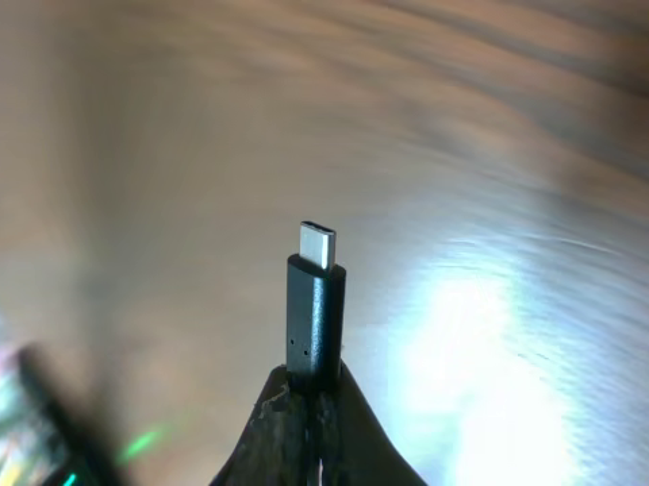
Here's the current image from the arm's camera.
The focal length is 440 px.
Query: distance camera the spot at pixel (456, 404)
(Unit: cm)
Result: 16.2 cm
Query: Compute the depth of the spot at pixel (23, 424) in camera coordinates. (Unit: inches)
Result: 18.2 in
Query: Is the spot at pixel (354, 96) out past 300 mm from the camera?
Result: no
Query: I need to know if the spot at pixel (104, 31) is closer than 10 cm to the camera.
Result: no
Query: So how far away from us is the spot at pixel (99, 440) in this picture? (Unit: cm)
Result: 40.8 cm
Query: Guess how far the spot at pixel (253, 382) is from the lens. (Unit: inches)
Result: 9.2 in
